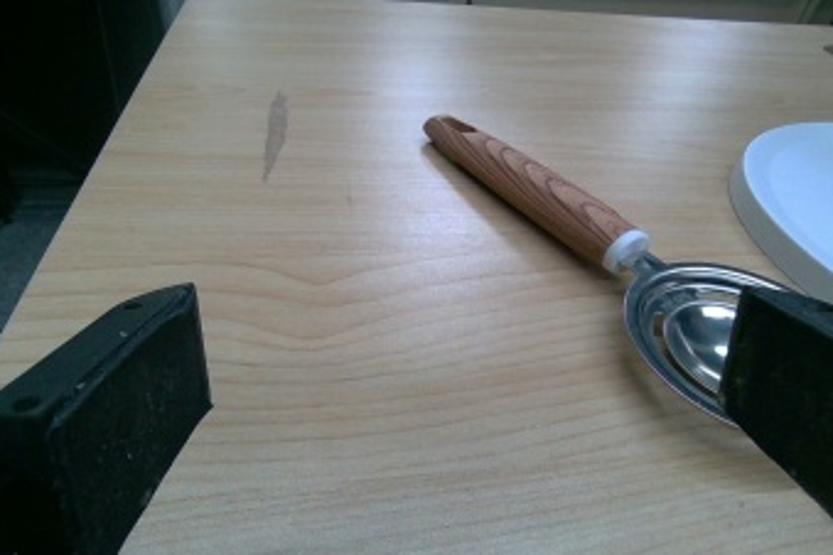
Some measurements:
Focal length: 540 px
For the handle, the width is two centimetres.
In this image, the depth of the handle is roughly twenty centimetres.
